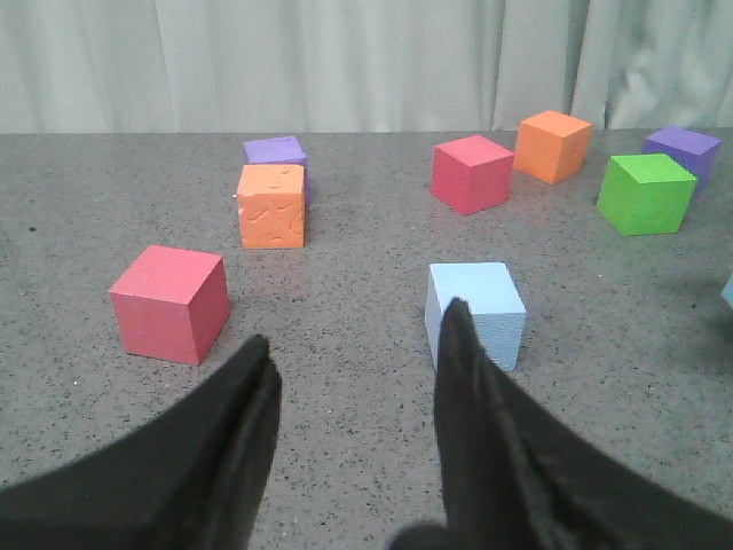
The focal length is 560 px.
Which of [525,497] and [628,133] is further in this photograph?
[628,133]

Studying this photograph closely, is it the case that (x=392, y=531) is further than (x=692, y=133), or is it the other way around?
(x=692, y=133)

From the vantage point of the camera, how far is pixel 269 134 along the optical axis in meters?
0.784

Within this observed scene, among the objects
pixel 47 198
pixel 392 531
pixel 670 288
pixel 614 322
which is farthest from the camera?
pixel 47 198

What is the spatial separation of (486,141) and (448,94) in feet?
0.576

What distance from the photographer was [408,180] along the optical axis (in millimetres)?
673

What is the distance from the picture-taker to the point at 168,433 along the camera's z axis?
7.9 cm

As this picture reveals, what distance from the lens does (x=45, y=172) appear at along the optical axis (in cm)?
67.6

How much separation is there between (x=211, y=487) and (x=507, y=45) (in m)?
0.738

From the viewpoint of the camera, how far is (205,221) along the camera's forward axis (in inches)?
23.23

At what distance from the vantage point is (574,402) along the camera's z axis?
396mm

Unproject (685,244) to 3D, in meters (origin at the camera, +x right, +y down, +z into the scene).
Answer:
(0.316, -0.005, 0.563)

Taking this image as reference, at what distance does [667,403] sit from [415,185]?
0.358m

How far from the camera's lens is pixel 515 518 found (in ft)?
0.259

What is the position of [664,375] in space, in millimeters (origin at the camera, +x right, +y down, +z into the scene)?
(220, 93, 419)

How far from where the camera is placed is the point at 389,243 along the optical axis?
56.0cm

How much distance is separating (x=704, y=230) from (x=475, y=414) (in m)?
0.592

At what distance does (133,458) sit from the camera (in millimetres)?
72

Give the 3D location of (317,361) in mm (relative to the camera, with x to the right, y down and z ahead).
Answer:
(-38, 85, 426)

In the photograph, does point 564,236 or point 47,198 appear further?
point 47,198

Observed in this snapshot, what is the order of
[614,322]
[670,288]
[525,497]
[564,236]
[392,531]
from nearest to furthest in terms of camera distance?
[525,497]
[392,531]
[614,322]
[670,288]
[564,236]

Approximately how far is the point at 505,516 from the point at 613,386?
0.368m

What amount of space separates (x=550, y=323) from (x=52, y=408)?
378mm
